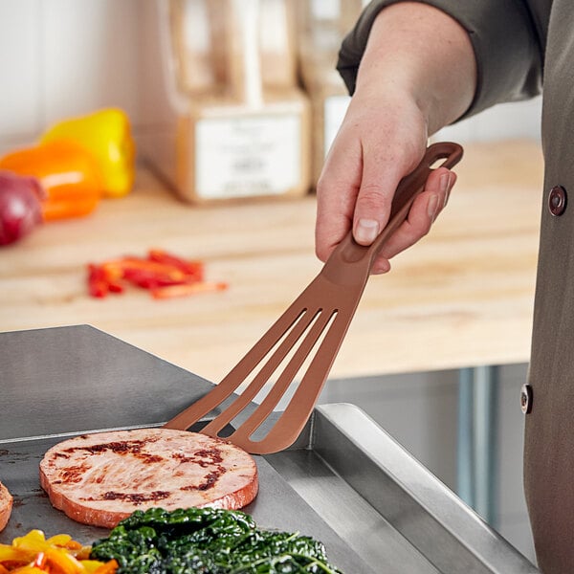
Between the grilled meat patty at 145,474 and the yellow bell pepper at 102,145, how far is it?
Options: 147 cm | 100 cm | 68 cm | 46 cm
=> 100 cm
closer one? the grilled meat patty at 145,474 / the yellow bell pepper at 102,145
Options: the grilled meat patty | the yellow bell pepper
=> the grilled meat patty
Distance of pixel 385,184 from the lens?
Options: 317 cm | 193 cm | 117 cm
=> 117 cm
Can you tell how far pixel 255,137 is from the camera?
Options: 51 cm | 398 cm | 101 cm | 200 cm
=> 200 cm
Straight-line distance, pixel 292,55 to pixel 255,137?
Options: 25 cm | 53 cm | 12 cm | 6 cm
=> 12 cm
